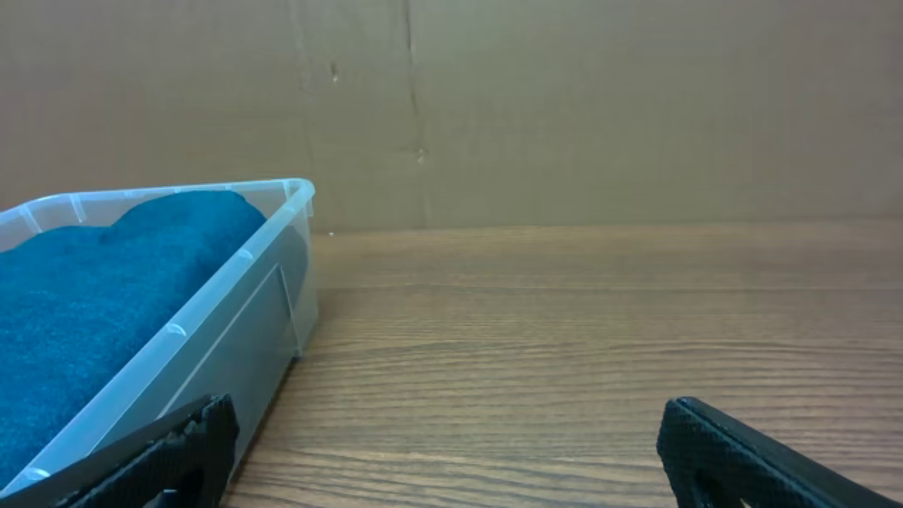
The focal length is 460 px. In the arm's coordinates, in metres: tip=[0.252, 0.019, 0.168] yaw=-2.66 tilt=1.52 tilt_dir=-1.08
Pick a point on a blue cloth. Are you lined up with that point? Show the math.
Blue cloth: pixel (99, 289)
Spot straight below the gripper: below the image
Gap right in the image ≈ -0.207 m
Gap up in the image ≈ 0.154 m
Image right, in the arm's axes = (cos(yaw), sin(yaw)) = (cos(-2.66), sin(-2.66)) = (-0.886, -0.463)
Image up, in the arm's axes = (-sin(yaw), cos(yaw)) = (0.463, -0.886)
Move = gap right × image right + gap up × image up = -0.207 × (-0.886, -0.463) + 0.154 × (0.463, -0.886) = (0.255, -0.041) m
Target = tip + move = (0.252, 0.019) + (0.255, -0.041) = (0.507, -0.022) m
Distance to move = √(0.255² + (-0.041)²) = 0.258 m
Lined up (within 0.02 m)? 0.258 ≥ 0.02, so no
